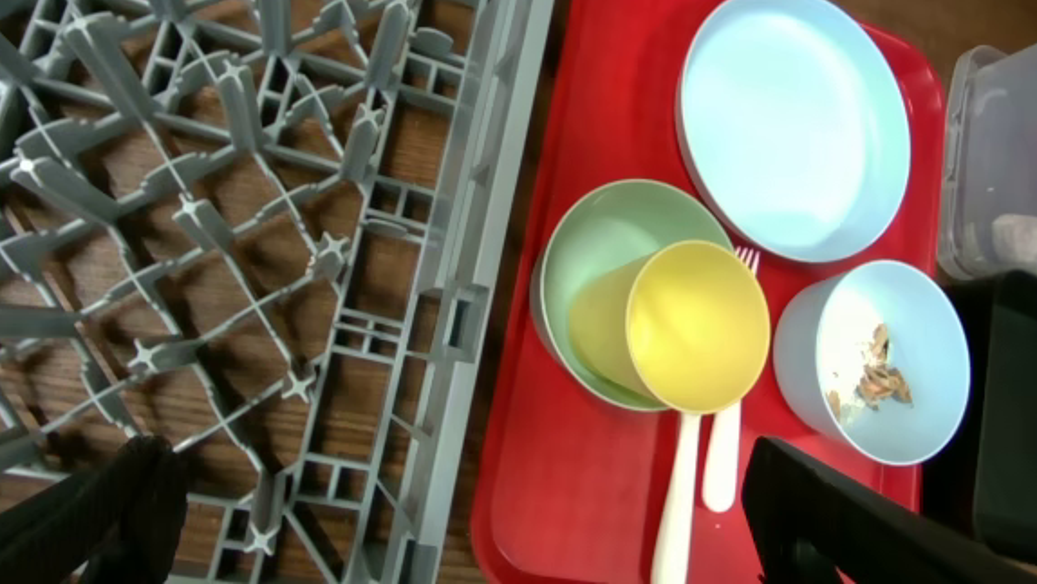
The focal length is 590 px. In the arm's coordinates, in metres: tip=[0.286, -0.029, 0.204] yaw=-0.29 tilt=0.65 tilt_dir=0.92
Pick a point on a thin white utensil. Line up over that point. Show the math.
Thin white utensil: at (719, 481)
Going straight down, the gripper lands at: (352, 382)
Gap right in the image ≈ 0.216 m
Gap up in the image ≈ -0.059 m
Image right, in the arm's axes = (cos(yaw), sin(yaw)) = (cos(-0.29), sin(-0.29)) = (0.958, -0.286)
Image up, in the arm's axes = (-sin(yaw), cos(yaw)) = (0.286, 0.958)
Move = gap right × image right + gap up × image up = 0.216 × (0.958, -0.286) + (-0.059) × (0.286, 0.958) = (0.190, -0.118) m
Goal = tip + move = (0.286, -0.029) + (0.190, -0.118) = (0.476, -0.147) m
Length of the move = √(0.190² + (-0.118)²) = 0.224 m
Lined up before moving (within 0.02 m)? 0.224 ≥ 0.02, so no
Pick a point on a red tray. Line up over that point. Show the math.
Red tray: at (579, 454)
Going straight down, the gripper lands at: (352, 382)
Gap right in the image ≈ 0.128 m
Gap up in the image ≈ -0.041 m
Image right, in the arm's axes = (cos(yaw), sin(yaw)) = (cos(-0.29), sin(-0.29)) = (0.958, -0.286)
Image up, in the arm's axes = (-sin(yaw), cos(yaw)) = (0.286, 0.958)
Move = gap right × image right + gap up × image up = 0.128 × (0.958, -0.286) + (-0.041) × (0.286, 0.958) = (0.111, -0.076) m
Goal = tip + move = (0.286, -0.029) + (0.111, -0.076) = (0.397, -0.105) m
Length of the move = √(0.111² + (-0.076)²) = 0.135 m
Lined up before moving (within 0.02 m)? 0.135 ≥ 0.02, so no
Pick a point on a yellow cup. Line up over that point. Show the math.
Yellow cup: at (667, 315)
Going straight down, the gripper lands at: (352, 382)
Gap right in the image ≈ 0.166 m
Gap up in the image ≈ 0.037 m
Image right, in the arm's axes = (cos(yaw), sin(yaw)) = (cos(-0.29), sin(-0.29)) = (0.958, -0.286)
Image up, in the arm's axes = (-sin(yaw), cos(yaw)) = (0.286, 0.958)
Move = gap right × image right + gap up × image up = 0.166 × (0.958, -0.286) + 0.037 × (0.286, 0.958) = (0.170, -0.012) m
Goal = tip + move = (0.286, -0.029) + (0.170, -0.012) = (0.456, -0.041) m
Length of the move = √(0.170² + (-0.012)²) = 0.170 m
Lined up before moving (within 0.02 m)? 0.170 ≥ 0.02, so no
